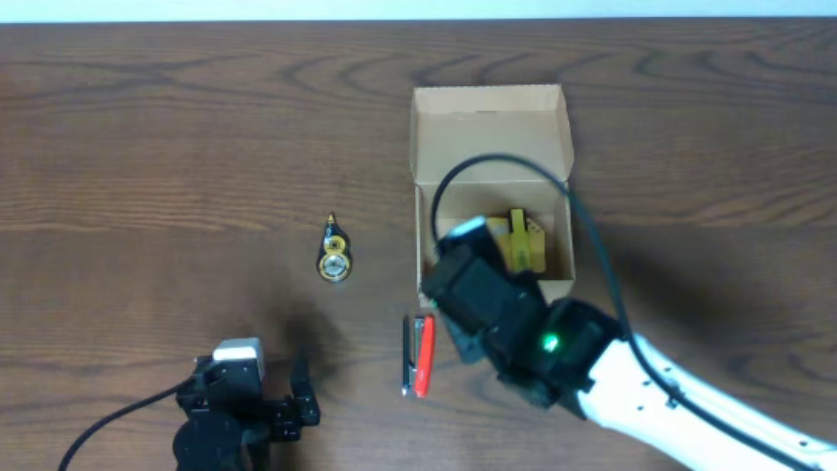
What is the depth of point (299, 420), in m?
0.758
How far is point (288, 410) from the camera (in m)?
0.711
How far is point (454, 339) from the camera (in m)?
0.684
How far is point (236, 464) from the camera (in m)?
0.602
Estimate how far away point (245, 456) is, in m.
0.616
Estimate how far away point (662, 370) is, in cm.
48.5
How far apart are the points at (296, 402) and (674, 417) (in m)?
0.415
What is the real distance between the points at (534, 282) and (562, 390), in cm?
19.9
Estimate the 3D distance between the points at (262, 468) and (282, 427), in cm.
5.7
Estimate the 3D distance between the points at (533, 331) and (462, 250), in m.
0.088
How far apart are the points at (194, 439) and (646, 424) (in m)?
0.375
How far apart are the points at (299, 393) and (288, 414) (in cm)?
2.8
